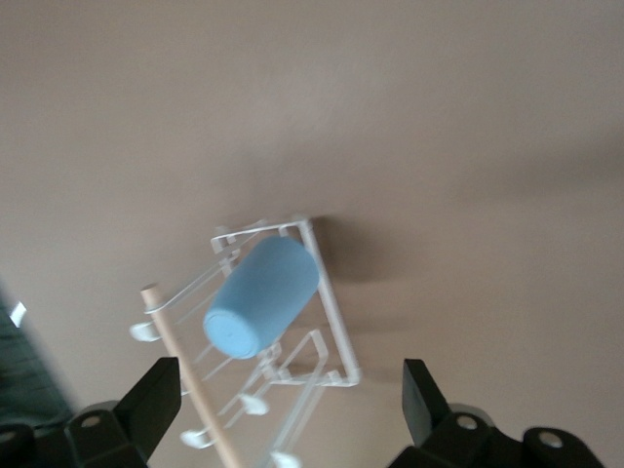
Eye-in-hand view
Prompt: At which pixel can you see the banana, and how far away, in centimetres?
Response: Not visible

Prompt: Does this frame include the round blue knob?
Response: Nope

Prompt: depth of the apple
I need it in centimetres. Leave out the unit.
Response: Not found

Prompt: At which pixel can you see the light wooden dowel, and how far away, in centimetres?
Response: column 190, row 375, 33.0 cm

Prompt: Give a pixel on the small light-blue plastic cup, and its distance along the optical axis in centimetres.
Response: column 261, row 297, 31.2 cm

